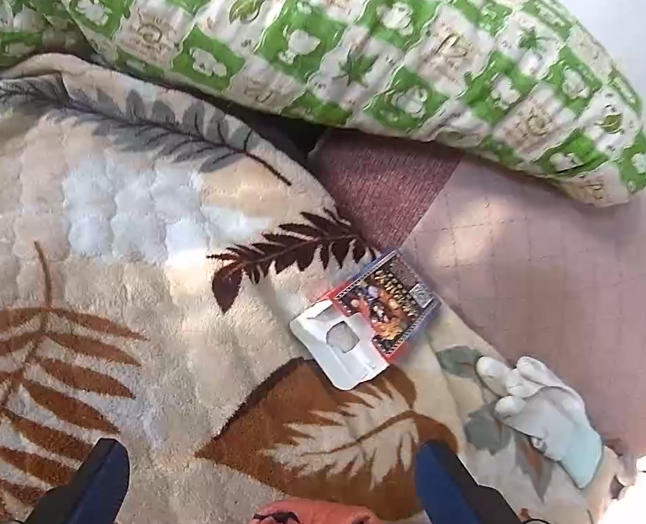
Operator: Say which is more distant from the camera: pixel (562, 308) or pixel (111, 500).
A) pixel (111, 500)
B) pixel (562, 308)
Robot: B
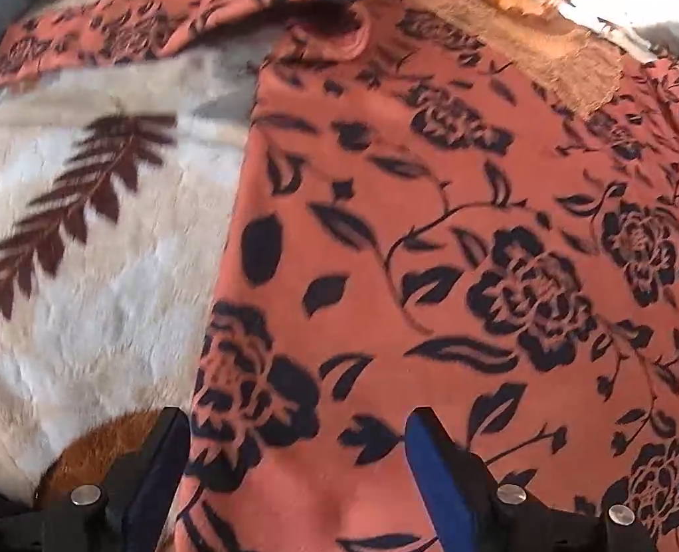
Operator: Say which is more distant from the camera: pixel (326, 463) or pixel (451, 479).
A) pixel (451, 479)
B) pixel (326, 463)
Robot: B
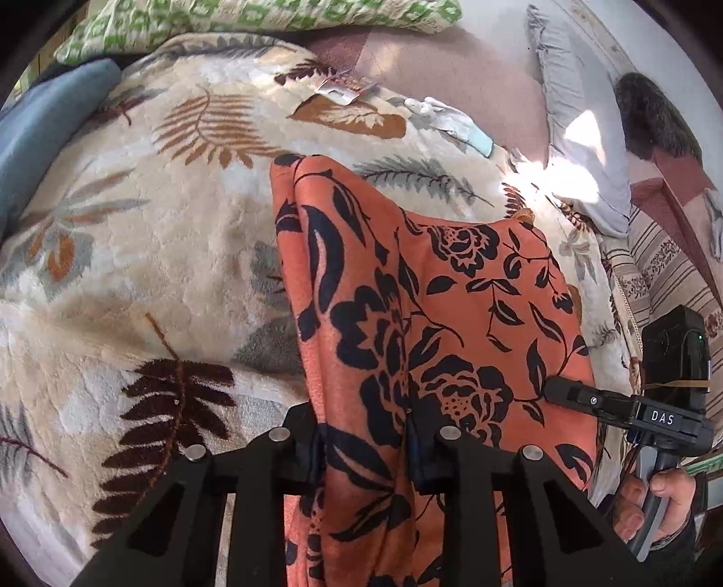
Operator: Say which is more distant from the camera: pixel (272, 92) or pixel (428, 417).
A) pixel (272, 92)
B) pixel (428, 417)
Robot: A
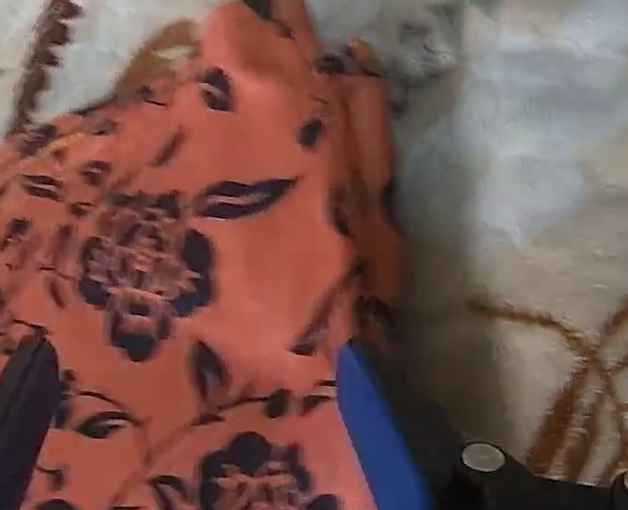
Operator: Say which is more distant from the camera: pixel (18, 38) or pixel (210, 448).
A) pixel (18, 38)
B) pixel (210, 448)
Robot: A
